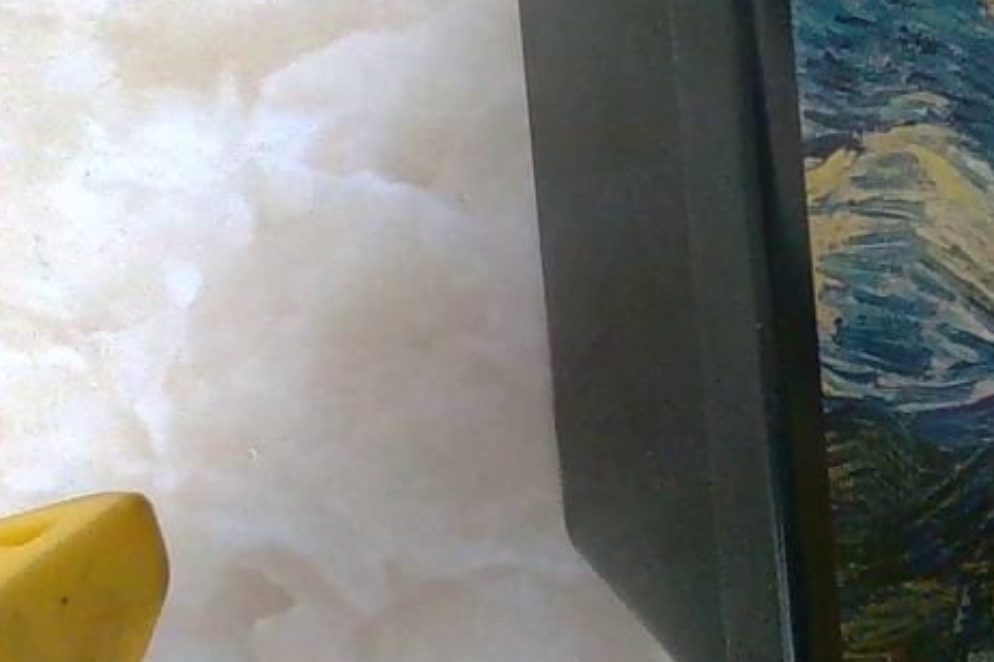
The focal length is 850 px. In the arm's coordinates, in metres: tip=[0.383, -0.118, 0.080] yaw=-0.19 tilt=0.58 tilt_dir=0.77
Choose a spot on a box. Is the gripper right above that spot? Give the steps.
Box: at (646, 145)
Going straight down, the gripper lands at: (452, 421)
Offset right in the picture ~ 0.010 m
Offset up in the picture ~ 0.046 m
Picture right, in the arm's axes = (cos(yaw), sin(yaw)) = (cos(-0.19), sin(-0.19)) = (0.982, -0.189)
Picture up, in the arm's axes = (-sin(yaw), cos(yaw)) = (0.189, 0.982)
Move = offset right * picture right + offset up * picture up = 0.010 * (0.982, -0.189) + 0.046 * (0.189, 0.982) = (0.019, 0.043) m
Target = tip + move = (0.383, -0.118) + (0.019, 0.043) = (0.402, -0.075) m
Length of the move = sqrt(0.019**2 + 0.043**2) = 0.047 m
Lined up (within 0.02 m)? 0.047 >= 0.02, so no
